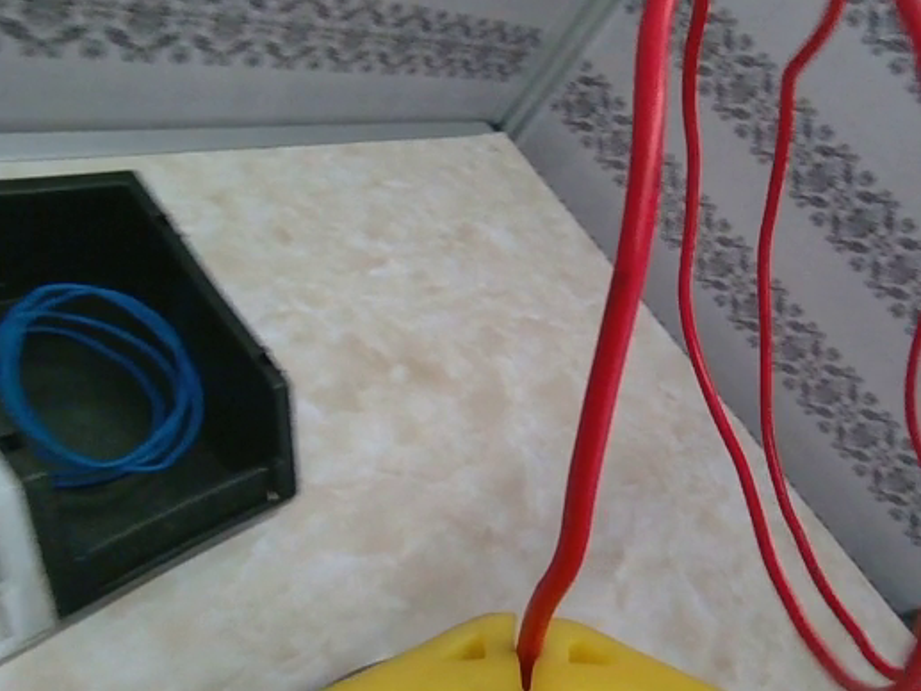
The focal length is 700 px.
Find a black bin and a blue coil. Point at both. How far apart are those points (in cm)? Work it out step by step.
Black bin: pixel (95, 230), depth ≈ 35.4 cm
Blue coil: pixel (179, 414), depth ≈ 34.3 cm
Offset in the image plane ≈ 10.5 cm
Depth offset = 35.4 − 34.3 = 1.1 cm
Total distance = √(offset in the image plane² + depth offset²) = √(10.5² + 1.1²) = 10.6 cm
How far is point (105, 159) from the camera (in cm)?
45.3
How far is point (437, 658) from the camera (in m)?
0.080
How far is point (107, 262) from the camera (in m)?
0.367
